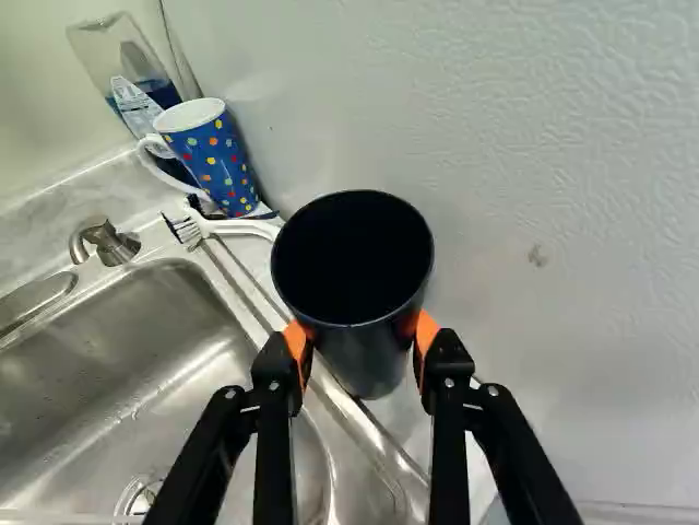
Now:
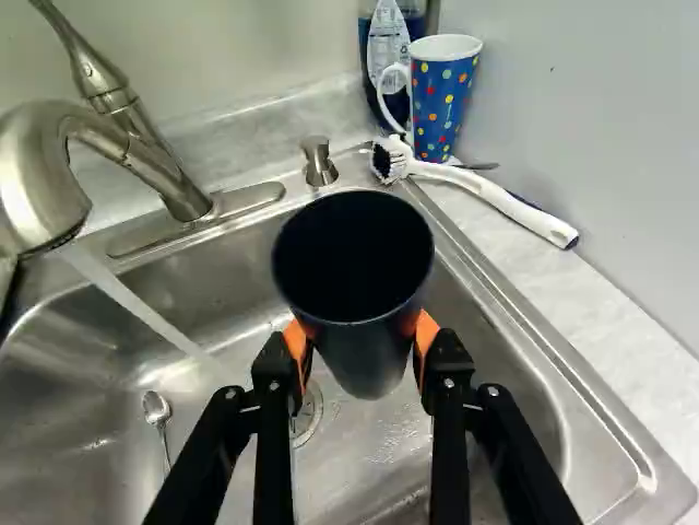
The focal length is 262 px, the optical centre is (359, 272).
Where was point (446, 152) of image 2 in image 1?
[246, 204]
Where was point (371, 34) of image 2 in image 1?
[122, 109]
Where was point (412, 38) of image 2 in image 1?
[164, 108]
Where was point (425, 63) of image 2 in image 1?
[167, 135]
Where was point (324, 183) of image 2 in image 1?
[124, 259]
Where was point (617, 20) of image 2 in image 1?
[276, 84]
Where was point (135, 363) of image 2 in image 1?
out of view
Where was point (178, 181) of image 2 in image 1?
out of view
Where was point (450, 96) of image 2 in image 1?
[211, 158]
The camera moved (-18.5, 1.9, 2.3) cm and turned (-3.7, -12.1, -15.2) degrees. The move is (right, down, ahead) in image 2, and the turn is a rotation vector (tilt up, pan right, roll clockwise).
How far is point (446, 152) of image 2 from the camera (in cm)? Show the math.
Same point in image 1: (246, 204)
Lens distortion: small
With the camera's turn undone = (246, 204) rotated by (3.7, 12.1, 15.2) degrees = (327, 171)
Shift in x = 327 - 446 = -119 px
Pixels from centre = 327 - 359 = -32 px
Depth = (focal length * move right - pixels from centre * move ahead) / shift = (262 * (-18.5) - (-32) * 2.3) / (-119) = (-4847 - (-73.6)) / (-119) = -4773.4 / (-119) = 40.1 cm
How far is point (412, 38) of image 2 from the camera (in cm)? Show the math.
Same point in image 1: (164, 108)
Lens distortion: small
With the camera's turn undone = (164, 108) rotated by (3.7, 12.1, 15.2) degrees = (278, 66)
Shift in x = 278 - 412 = -134 px
Pixels from centre = 278 - 359 = -81 px
Depth = (focal length * move right - pixels from centre * move ahead) / shift = (262 * (-18.5) - (-81) * 2.3) / (-134) = (-4847 - (-186.3)) / (-134) = -4660.7 / (-134) = 34.8 cm
